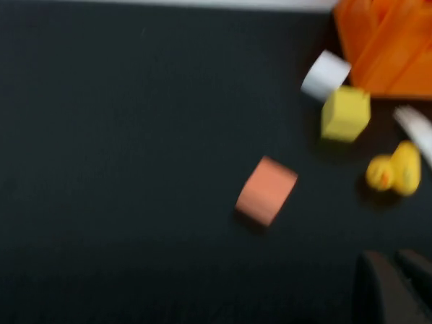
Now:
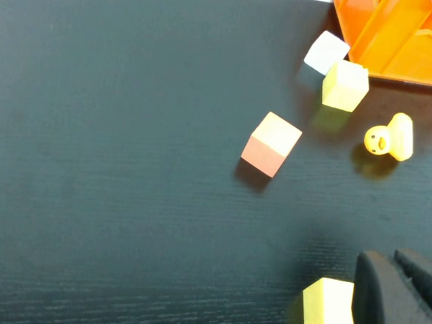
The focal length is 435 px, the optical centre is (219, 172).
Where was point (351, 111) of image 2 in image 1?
[352, 141]
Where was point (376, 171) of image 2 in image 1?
[379, 207]
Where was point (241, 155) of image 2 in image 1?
[235, 208]
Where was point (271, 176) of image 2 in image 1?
[268, 225]
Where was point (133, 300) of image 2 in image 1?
out of view
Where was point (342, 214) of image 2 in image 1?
[342, 261]
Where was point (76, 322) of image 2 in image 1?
out of view
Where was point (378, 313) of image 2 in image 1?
on the gripper
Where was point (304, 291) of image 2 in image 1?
out of view
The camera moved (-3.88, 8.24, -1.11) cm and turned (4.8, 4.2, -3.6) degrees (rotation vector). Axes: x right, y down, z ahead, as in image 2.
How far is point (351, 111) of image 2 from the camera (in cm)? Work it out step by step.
Match in image 1: (352, 141)
Lens distortion: small
Corrected for the turn = (352, 141) rotated by (-4.8, -4.2, 3.6) degrees = (318, 185)
Shift in y = 185 - 111 = 74 px
Pixels from centre = 185 - 172 = 13 px
Depth = (focal length × move down - pixels from centre × move ahead) / shift = (435 × 8.24 - 13 × (-1.11)) / 74 = (3584.4 - (-14.43)) / 74 = 3598.83 / 74 = 48.6 cm
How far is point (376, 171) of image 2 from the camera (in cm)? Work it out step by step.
Match in image 1: (379, 207)
Lens distortion: small
Corrected for the turn = (379, 207) rotated by (-4.8, -4.2, 3.6) degrees = (342, 252)
Shift in y = 252 - 171 = 81 px
Pixels from centre = 252 - 172 = 80 px
Depth = (focal length × move down - pixels from centre × move ahead) / shift = (435 × 8.24 - 80 × (-1.11)) / 81 = (3584.4 - (-88.8)) / 81 = 3673.2 / 81 = 45.3 cm
